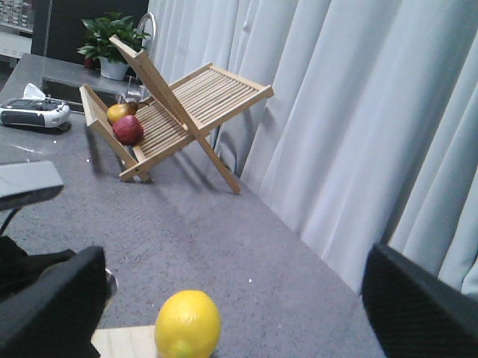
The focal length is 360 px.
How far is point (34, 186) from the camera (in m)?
0.251
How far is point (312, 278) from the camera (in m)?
0.642
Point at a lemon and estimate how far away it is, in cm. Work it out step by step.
Location: (188, 322)
Edges: (155, 324), (220, 324)
Size in the image = 220 − 155 = 65 px
True size ≈ 6.3 cm
Depth = focal length × true size / size in the image = 360 × 6.3 / 65 = 34.9 cm
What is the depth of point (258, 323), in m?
0.492
